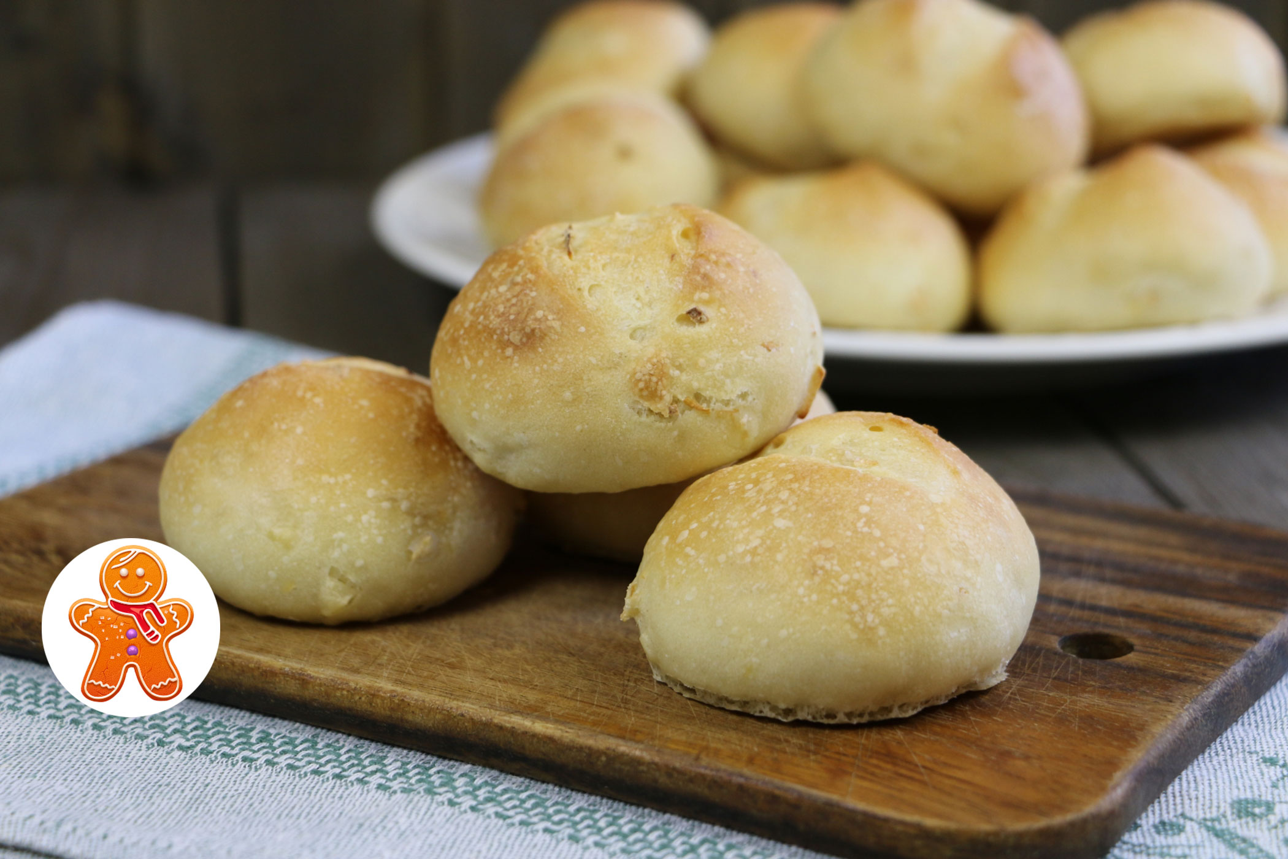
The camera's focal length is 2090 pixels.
How far from the camera would you say the golden brown bun seen at [839, 575] is in centimeters? Use a full sentence.
=> Measured from the camera, the golden brown bun seen at [839, 575] is 38.8 centimeters away.
From where this photo was taken, how far away is the surface at [682, 592] in centimeters? Use a full sentence.
=> The photo places the surface at [682, 592] at a depth of 39.8 centimeters.
How far into the scene is the surface at [254, 493], counting from the camera in centimeters? Use a full sentence.
=> The distance from the camera to the surface at [254, 493] is 43.0 centimeters.
What's the z-distance of the surface at [398, 475] from the camera in centimeters? Use a full sentence.
=> Looking through the camera, the surface at [398, 475] is about 43.4 centimeters away.
Is the surface at [887, 505] out past 60 centimeters from the camera?
=> no
what is distance between the surface at [254, 493] and the golden brown bun seen at [839, 575]
I need it in centimeters. Use a full sentence.
=> distance from the surface at [254, 493] to the golden brown bun seen at [839, 575] is roughly 12.5 centimeters
